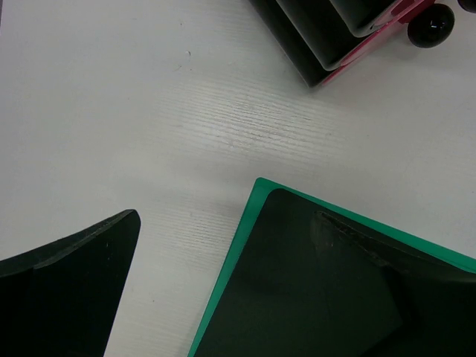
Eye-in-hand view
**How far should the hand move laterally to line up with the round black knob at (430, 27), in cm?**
15.2 cm to the right

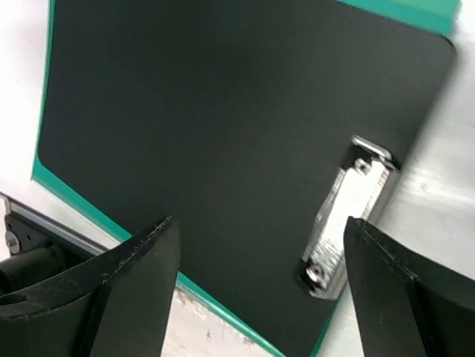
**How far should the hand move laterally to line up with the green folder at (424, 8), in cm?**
7.7 cm to the right

